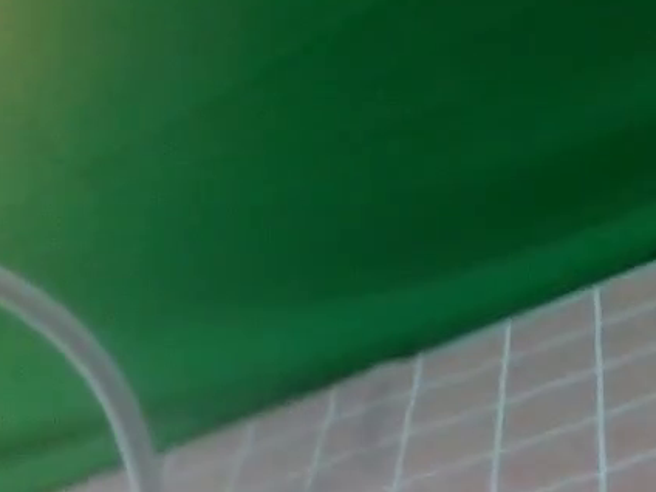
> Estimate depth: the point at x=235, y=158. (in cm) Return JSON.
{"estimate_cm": 67.5}
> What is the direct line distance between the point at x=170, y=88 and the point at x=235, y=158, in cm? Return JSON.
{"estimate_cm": 4.4}
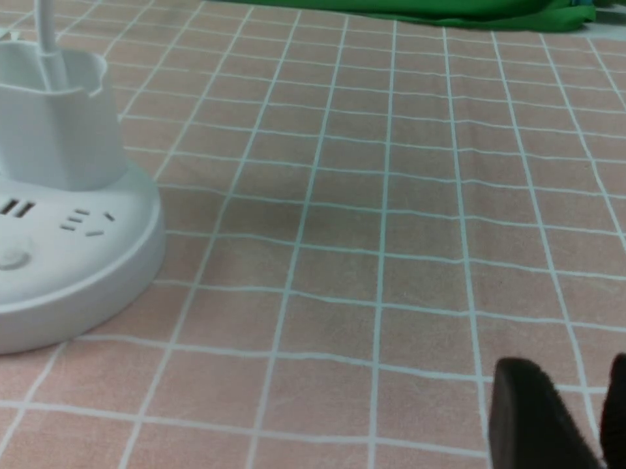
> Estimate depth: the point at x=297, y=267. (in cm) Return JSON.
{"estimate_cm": 31.2}
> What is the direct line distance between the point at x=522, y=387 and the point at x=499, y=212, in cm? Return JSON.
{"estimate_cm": 26.4}
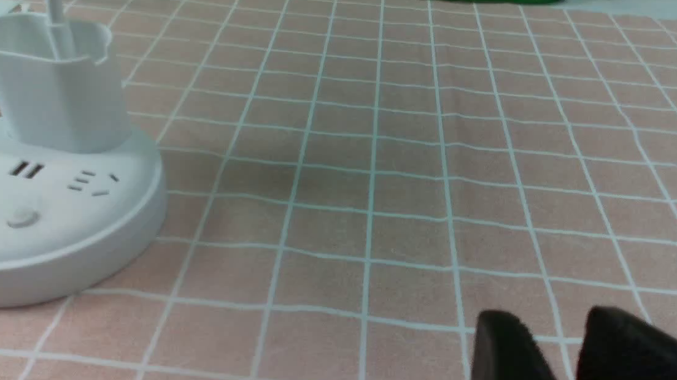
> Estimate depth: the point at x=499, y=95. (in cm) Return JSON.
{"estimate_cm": 43.0}
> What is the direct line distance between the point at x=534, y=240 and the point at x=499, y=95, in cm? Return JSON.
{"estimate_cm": 15.4}
